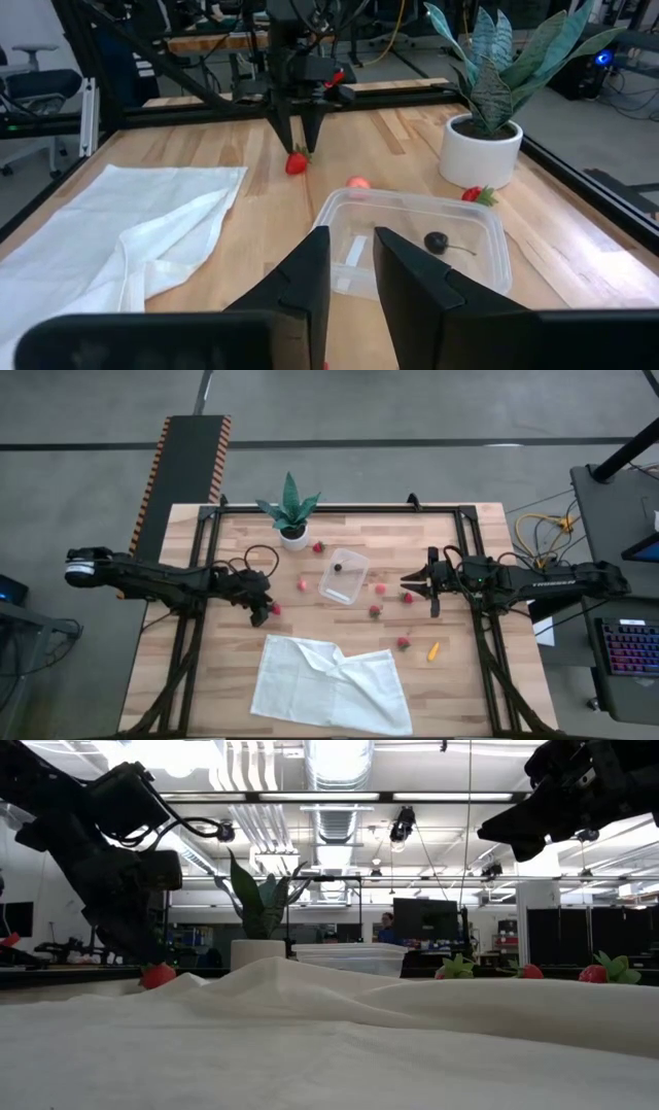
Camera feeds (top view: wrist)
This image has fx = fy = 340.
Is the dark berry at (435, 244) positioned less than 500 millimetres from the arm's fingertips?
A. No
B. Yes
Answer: B
